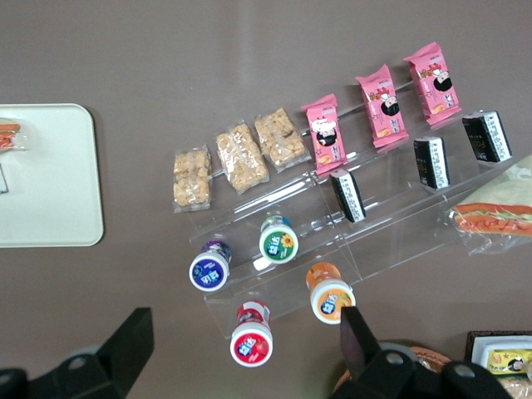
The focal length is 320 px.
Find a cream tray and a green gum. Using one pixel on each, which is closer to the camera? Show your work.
Cream tray: at (51, 174), depth ≈ 59.5 cm
Green gum: at (278, 238), depth ≈ 45.0 cm
Compare the depths: 45.0 < 59.5
Closer: green gum
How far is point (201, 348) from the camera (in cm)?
65.5
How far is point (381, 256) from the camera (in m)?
0.617
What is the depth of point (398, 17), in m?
0.560
